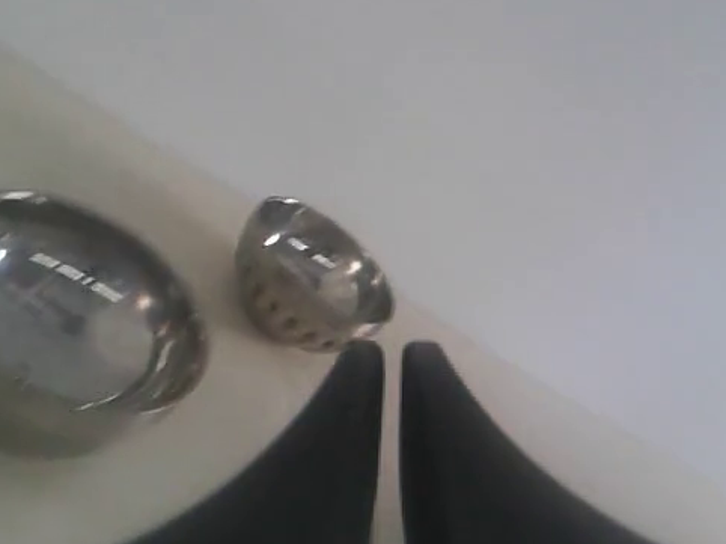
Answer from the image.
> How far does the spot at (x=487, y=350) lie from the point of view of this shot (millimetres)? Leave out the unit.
829
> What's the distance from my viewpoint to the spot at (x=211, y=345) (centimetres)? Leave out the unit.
50.7
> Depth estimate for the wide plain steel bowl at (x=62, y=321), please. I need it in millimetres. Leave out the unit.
395
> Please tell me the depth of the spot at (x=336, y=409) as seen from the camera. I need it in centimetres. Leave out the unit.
8.9
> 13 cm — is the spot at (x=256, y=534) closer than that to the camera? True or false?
True.
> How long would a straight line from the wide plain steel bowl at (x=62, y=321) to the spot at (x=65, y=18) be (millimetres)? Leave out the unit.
331
